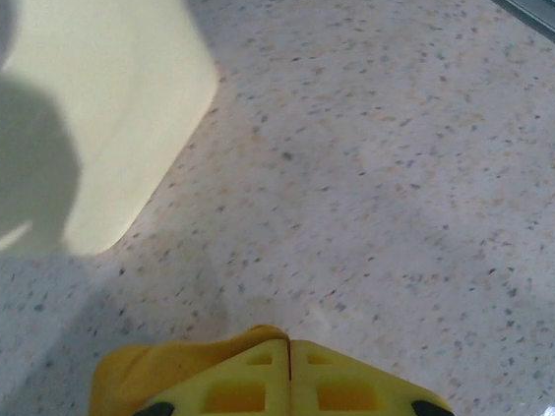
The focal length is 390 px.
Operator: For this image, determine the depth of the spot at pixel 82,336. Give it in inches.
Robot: 6.9 inches
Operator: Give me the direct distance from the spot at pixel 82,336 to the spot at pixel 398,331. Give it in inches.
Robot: 5.5 inches
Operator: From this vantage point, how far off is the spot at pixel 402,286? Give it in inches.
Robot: 6.2 inches
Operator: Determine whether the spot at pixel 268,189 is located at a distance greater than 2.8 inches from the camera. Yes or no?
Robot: yes
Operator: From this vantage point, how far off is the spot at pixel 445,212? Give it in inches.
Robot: 6.3 inches
